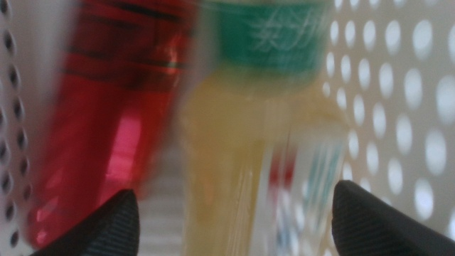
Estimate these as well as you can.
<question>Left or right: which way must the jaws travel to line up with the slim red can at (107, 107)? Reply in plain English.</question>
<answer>To bring the tool in line with the slim red can at (107, 107), nudge it left.</answer>
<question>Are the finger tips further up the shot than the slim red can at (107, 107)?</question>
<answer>No.</answer>
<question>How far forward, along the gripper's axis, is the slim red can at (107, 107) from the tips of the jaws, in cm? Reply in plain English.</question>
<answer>Depth-wise, along the approach, the slim red can at (107, 107) lies in front of the fingers by 8.2 centimeters.</answer>
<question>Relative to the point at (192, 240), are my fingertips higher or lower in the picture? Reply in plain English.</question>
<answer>In the picture, the fingertips appear higher than the point at (192, 240).</answer>
